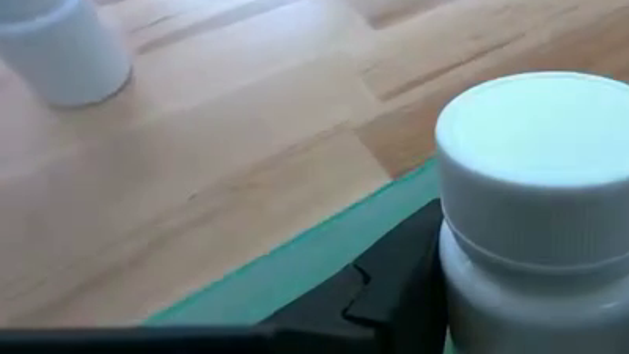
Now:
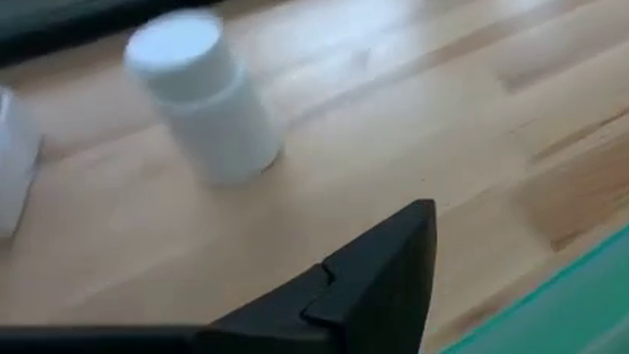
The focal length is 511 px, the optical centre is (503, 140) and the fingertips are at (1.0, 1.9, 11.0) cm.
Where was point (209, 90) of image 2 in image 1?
[34, 12]
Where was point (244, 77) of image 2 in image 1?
out of view
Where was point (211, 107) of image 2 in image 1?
[41, 29]
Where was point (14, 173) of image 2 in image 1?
out of view
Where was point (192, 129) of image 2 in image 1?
[18, 51]
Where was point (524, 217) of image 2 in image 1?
[366, 152]
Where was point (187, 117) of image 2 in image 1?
[11, 38]
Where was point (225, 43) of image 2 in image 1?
out of view
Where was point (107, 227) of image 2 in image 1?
out of view
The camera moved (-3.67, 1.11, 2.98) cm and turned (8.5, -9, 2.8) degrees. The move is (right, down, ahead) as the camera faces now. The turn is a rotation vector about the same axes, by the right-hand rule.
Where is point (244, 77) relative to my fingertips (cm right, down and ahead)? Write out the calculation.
Match in image 1: out of view, so can't triangulate
Depth ≈ 22.4 cm
Right of the camera ≈ -11.5 cm
Down from the camera ≈ -2.8 cm
From the fingertips = (right, down, depth) − fingertips = (-11.5, -2.8, 22.4) − (1.0, 1.9, 11.0) = (-12.5, -4.7, 11.4) cm
Between the fingers? no
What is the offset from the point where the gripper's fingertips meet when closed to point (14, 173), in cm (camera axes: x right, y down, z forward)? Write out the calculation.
Match in image 1: out of view, so can't triangulate
Depth ≈ 23.5 cm
Right of the camera ≈ -22.8 cm
Down from the camera ≈ 1.5 cm
From the fingertips = (right, down, depth) − fingertips = (-22.8, 1.5, 23.5) − (1.0, 1.9, 11.0) = (-23.8, -0.4, 12.5) cm
Between the fingers? no
